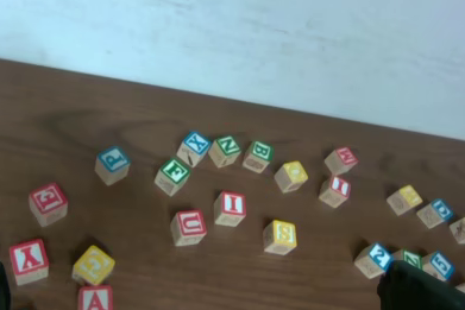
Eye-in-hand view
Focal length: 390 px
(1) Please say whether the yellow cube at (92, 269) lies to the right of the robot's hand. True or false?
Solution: False
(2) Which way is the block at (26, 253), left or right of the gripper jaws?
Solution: left
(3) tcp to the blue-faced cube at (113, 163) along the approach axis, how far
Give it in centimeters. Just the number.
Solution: 32.8
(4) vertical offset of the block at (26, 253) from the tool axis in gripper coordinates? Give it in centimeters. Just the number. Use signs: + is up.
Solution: -18.2
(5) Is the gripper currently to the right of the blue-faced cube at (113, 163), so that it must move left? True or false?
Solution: True
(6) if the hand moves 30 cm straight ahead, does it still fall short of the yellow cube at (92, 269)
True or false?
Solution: False
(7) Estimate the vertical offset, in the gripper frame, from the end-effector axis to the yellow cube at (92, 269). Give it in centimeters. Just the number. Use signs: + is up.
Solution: -20.2
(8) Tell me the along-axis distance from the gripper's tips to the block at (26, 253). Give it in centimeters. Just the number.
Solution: 21.4
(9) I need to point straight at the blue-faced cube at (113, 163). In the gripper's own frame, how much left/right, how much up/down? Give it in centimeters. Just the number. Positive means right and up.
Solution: (-9.2, -14.5)
